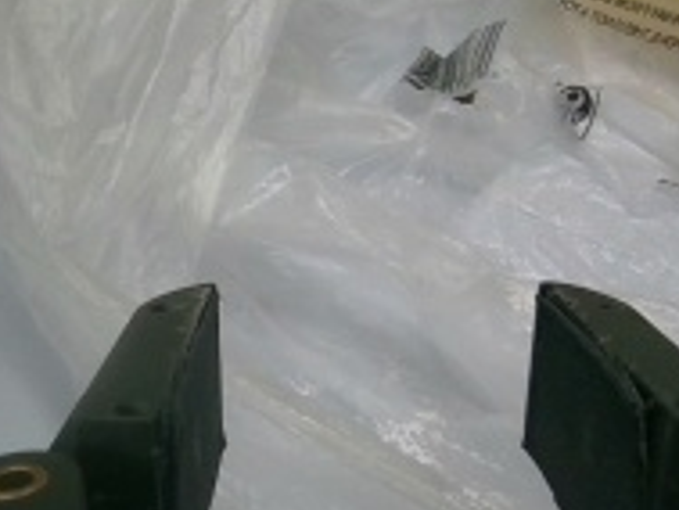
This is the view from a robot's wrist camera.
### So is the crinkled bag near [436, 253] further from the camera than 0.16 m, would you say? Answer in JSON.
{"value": true}

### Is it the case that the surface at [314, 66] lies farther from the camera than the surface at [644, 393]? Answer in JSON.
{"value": true}

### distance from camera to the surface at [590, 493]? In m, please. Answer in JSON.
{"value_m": 0.085}

